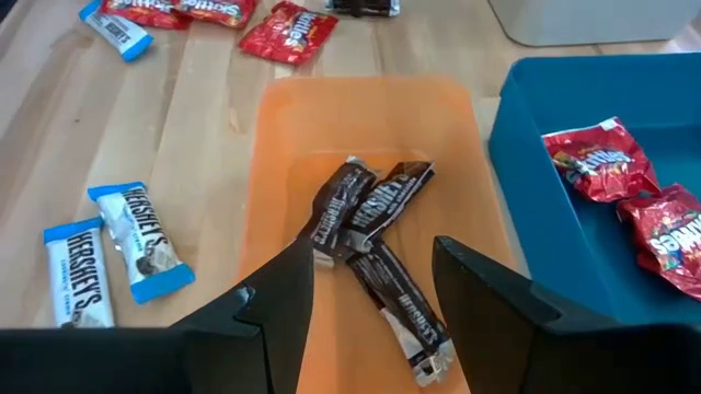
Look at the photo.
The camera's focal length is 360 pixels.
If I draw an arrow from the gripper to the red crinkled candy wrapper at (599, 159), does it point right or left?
right

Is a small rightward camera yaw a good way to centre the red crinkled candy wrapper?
yes

